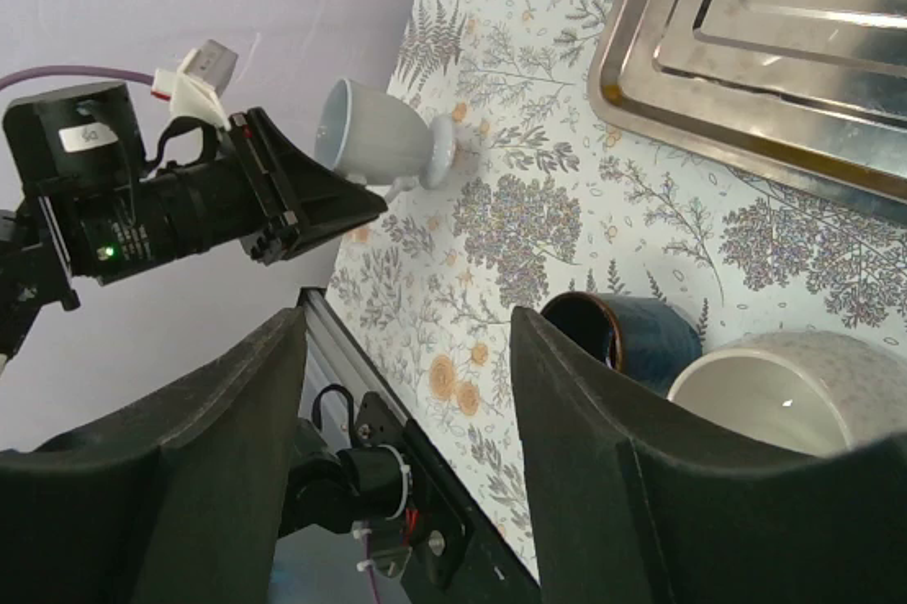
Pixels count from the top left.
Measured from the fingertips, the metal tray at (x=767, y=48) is 0.31 m away.
